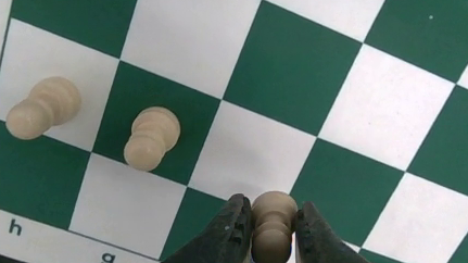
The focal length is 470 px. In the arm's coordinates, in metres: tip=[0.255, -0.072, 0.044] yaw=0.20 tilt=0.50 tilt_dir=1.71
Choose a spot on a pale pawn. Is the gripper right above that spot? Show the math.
Pale pawn: at (273, 227)
Where the gripper would land: (271, 209)
Error right in the image ≈ 0.000 m
Error up in the image ≈ 0.003 m
Image right, in the arm's axes = (cos(yaw), sin(yaw)) = (cos(0.20), sin(0.20)) = (0.980, 0.199)
Image up, in the arm's axes = (-sin(yaw), cos(yaw)) = (-0.199, 0.980)
Move = error right * image right + error up * image up = 0.000 * (0.980, 0.199) + 0.003 * (-0.199, 0.980) = (-0.001, 0.003) m
Target = tip + move = (0.255, -0.072) + (-0.001, 0.003) = (0.254, -0.069) m
Distance to move = sqrt((-0.001)^2 + 0.003^2) = 0.003 m
Lined up (within 0.02 m)? 0.003 < 0.02, so yes
